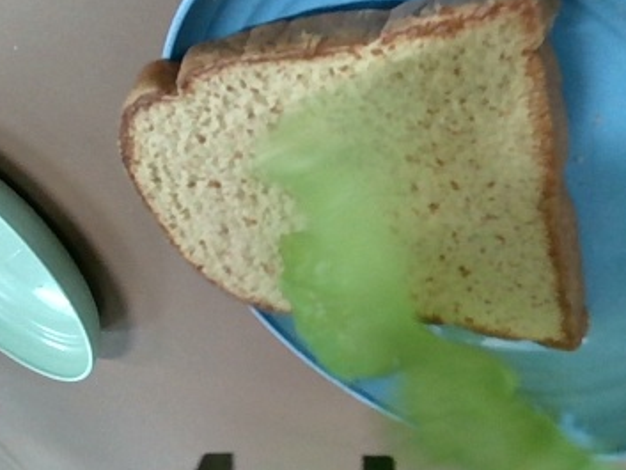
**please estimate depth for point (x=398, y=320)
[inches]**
8.6 inches or so.

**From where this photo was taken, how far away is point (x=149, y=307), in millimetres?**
Maybe 407 millimetres.

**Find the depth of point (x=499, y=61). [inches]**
Roughly 6.4 inches from the viewpoint.

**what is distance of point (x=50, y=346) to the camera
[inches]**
I'd say 19.1 inches.

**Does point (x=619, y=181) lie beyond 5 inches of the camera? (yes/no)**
yes

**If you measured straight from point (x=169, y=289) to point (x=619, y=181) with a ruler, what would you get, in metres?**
My estimate is 0.259 metres.

